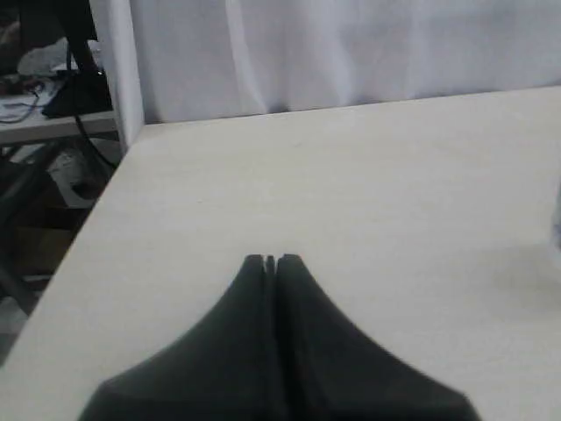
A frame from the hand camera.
- depth to the spot at (497, 110): 61 cm
- relative depth the spot at (349, 32) wrt the spot at (487, 149): 11 cm
- viewer distance to the spot at (486, 117): 60 cm
- the spot at (342, 45) range from camera: 64 cm
- camera depth of the spot at (102, 97): 80 cm
